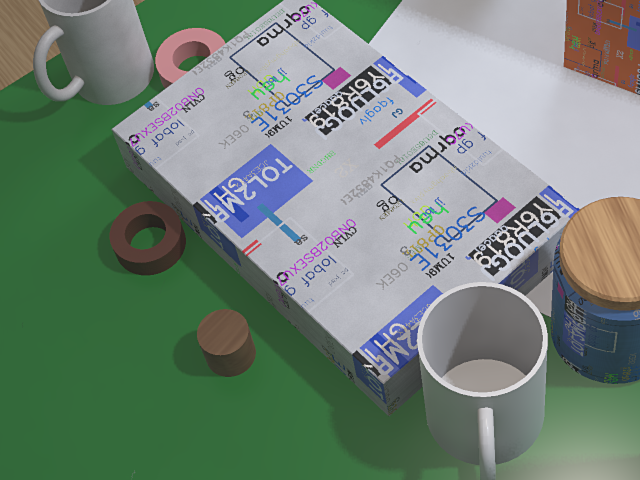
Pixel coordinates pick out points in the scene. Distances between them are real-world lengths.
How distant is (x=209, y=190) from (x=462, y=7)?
11.39 inches

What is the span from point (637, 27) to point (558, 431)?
12.16 inches

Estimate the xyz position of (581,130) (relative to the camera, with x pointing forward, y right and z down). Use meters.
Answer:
(1.101, 0.204, -0.085)

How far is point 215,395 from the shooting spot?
1.02 m

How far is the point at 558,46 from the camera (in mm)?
1148

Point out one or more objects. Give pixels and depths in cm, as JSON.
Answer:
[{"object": "cylinder", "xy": [226, 342], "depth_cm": 99.9}]

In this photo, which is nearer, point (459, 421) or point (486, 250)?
point (459, 421)

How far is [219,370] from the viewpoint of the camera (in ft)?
3.33

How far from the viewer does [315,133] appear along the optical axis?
1.06m

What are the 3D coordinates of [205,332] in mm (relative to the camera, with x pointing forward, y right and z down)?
(1005, -82, 66)

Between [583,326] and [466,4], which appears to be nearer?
[583,326]

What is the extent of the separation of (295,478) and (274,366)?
0.292 feet

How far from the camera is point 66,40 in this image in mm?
1107

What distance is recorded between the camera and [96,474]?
994 millimetres

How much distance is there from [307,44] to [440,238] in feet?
0.69

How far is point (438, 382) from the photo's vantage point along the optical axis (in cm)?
88.3

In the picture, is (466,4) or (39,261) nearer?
(39,261)

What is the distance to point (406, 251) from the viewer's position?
3.278 feet
